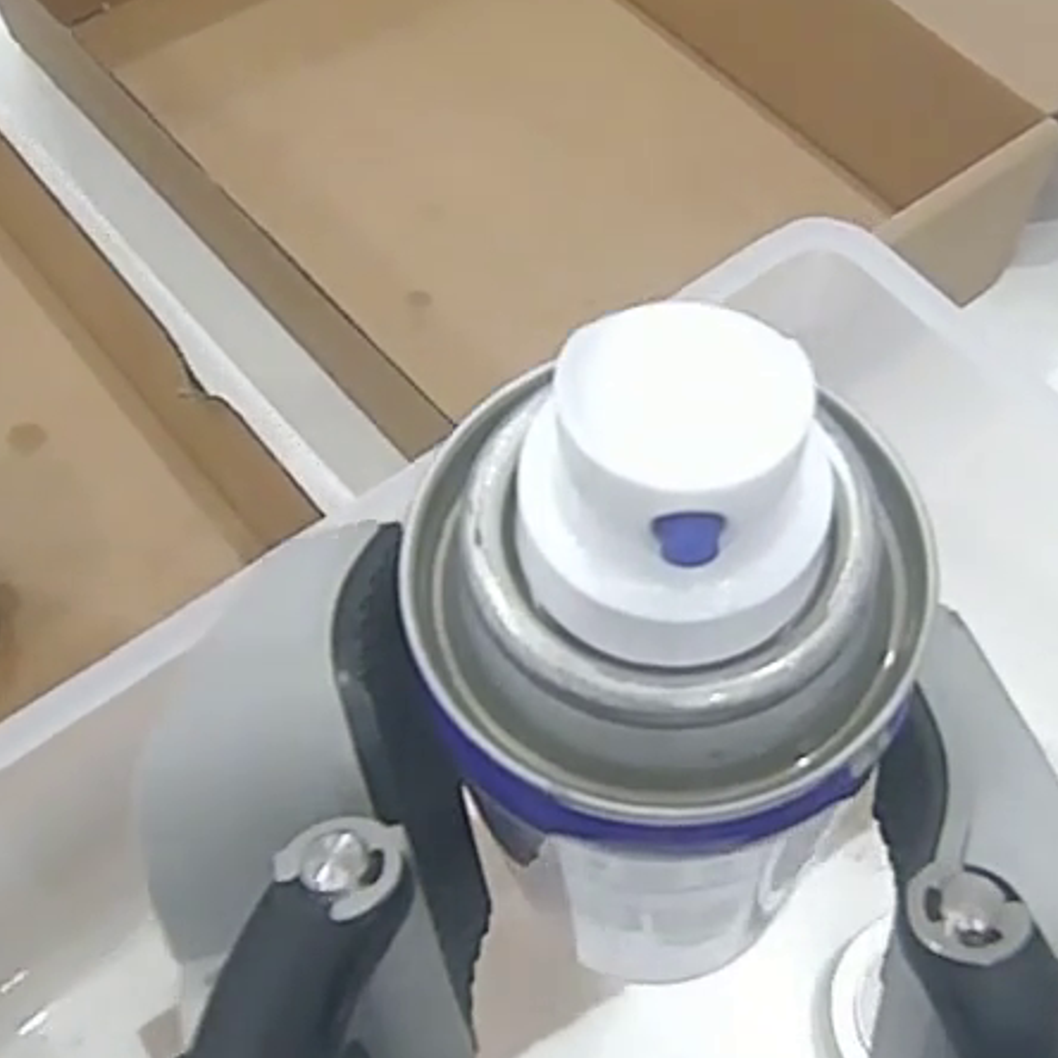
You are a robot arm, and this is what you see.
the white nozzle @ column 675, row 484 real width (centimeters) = 2.6
